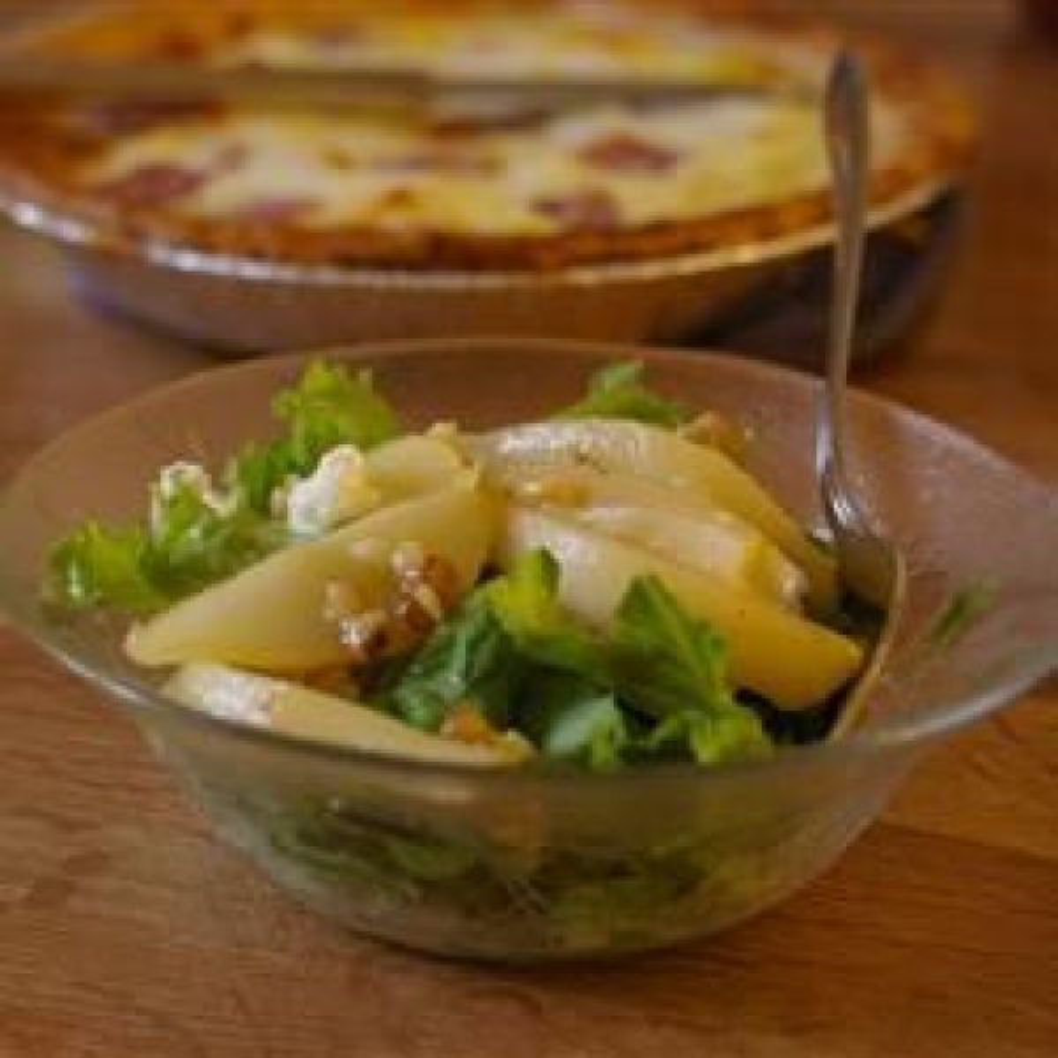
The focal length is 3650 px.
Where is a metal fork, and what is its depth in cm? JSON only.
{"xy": [833, 438], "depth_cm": 83.4}
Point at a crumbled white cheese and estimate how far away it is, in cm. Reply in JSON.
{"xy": [332, 494], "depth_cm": 74.3}
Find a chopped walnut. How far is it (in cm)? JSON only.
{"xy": [395, 605], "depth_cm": 72.3}
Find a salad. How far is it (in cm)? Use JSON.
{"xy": [482, 586], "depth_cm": 73.5}
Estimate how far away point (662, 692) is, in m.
0.699
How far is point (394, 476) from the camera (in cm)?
75.8
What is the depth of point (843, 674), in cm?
73.5
